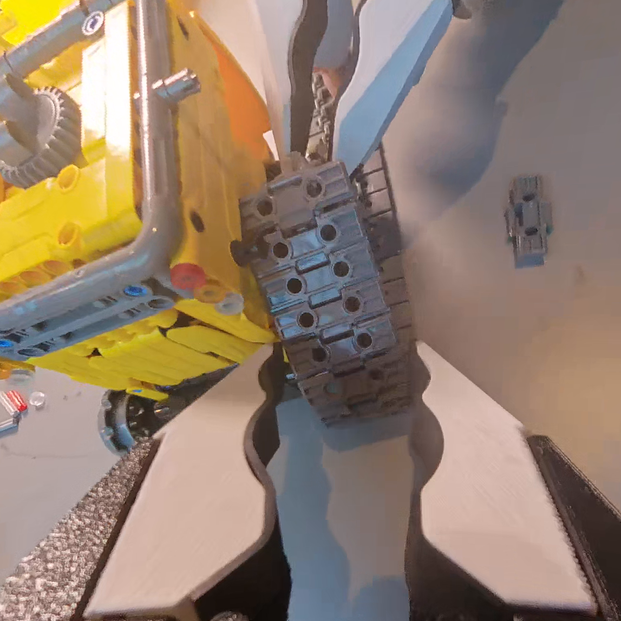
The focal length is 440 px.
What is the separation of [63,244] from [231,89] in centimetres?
8.1

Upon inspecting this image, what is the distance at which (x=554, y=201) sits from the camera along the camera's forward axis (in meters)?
0.188

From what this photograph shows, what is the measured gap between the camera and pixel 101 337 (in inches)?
5.44

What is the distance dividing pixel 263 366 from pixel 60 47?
10.9 centimetres

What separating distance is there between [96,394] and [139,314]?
153 mm

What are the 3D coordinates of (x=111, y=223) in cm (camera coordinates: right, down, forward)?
(-4.4, -1.7, 10.9)

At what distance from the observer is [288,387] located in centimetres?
19.4

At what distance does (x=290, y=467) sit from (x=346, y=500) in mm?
31

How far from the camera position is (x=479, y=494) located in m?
0.073

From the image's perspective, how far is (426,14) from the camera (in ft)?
0.467

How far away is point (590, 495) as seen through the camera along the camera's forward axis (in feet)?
0.231

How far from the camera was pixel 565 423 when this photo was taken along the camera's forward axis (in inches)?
5.93

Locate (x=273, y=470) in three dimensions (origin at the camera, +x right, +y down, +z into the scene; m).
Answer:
(-0.017, 0.075, 0.190)

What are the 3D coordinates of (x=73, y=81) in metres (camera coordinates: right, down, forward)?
(-0.068, -0.063, 0.151)

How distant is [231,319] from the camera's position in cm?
13.3

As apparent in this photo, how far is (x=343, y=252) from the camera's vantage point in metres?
0.141
